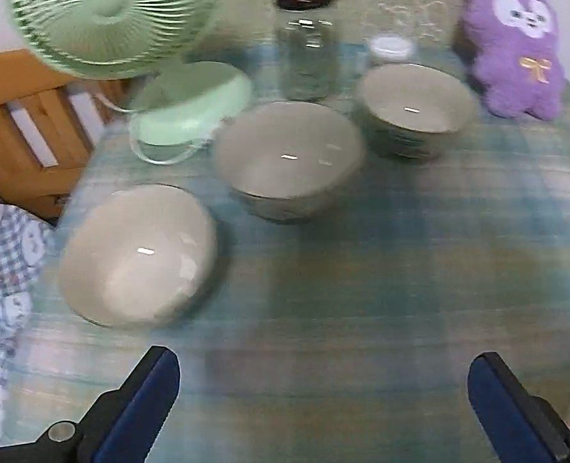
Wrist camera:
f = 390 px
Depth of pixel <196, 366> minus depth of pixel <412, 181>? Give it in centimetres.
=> -9.1cm
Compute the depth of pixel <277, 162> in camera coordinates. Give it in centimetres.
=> 37.4cm
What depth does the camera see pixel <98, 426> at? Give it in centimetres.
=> 7.4cm
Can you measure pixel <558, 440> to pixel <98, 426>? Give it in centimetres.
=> 10.3cm
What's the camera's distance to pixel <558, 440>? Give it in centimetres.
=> 6.1cm
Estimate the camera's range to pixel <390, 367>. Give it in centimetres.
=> 27.6cm
